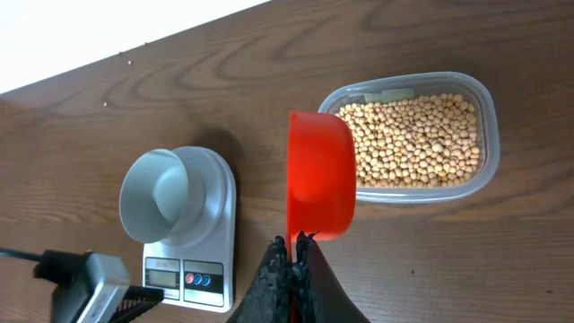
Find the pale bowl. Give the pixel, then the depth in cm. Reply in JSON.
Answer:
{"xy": [170, 193], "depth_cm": 41.2}

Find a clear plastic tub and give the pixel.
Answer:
[480, 152]

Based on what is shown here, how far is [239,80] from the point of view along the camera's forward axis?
458 millimetres

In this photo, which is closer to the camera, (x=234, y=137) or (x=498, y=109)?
(x=498, y=109)

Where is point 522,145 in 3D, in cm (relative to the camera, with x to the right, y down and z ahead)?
(23.9, -1.4, 28.9)

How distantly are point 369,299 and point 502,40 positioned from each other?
0.32 meters

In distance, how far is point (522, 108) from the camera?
0.30 metres

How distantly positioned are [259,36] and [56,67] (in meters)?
0.54

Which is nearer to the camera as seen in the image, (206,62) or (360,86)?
(360,86)

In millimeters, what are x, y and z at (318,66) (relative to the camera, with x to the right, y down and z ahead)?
(48, -129, 404)

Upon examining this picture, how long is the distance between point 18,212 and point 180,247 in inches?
19.74

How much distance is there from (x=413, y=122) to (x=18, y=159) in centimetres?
86.1

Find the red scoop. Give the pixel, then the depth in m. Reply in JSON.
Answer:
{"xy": [320, 175], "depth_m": 0.105}

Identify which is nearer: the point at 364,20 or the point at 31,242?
the point at 364,20

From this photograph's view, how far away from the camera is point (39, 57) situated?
2.091ft

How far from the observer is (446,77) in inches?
10.47

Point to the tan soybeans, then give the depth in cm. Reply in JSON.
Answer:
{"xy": [413, 139], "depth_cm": 28.4}

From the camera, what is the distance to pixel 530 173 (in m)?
0.28

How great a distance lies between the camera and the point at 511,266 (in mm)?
271

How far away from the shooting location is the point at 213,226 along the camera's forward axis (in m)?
0.38

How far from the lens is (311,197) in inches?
4.06
